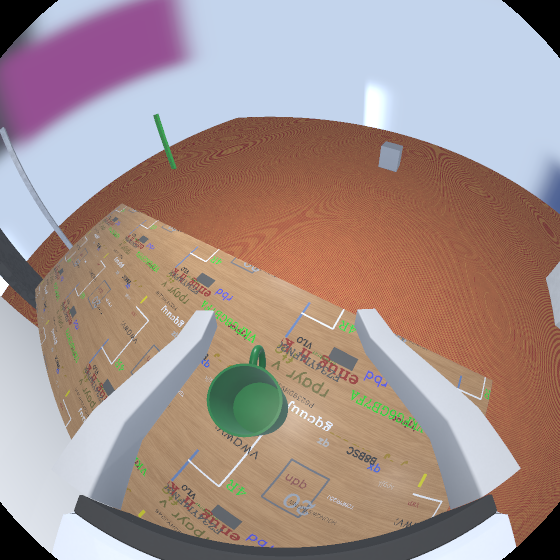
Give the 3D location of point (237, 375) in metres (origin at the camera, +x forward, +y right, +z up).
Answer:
(0.253, -0.052, -0.117)

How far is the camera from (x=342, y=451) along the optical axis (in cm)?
22.9

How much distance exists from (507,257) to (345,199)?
1.51 metres

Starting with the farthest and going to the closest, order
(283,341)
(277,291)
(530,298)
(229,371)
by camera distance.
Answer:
(530,298), (277,291), (283,341), (229,371)

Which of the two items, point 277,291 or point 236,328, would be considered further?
point 277,291

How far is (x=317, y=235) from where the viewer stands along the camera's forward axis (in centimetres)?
141.3

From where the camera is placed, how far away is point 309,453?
9.18 inches

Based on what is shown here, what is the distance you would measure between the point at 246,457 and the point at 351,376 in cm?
19.2

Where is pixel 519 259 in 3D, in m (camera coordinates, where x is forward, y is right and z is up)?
(1.101, 2.058, 0.176)

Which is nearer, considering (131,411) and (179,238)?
(131,411)

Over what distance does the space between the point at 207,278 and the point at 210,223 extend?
131.9cm

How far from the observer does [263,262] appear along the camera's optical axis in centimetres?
130.9

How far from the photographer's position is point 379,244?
1.32m

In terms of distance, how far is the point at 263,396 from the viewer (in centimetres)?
28.8

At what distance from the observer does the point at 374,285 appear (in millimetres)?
1130

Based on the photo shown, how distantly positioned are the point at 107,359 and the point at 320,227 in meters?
1.39

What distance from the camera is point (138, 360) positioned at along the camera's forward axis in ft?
1.10
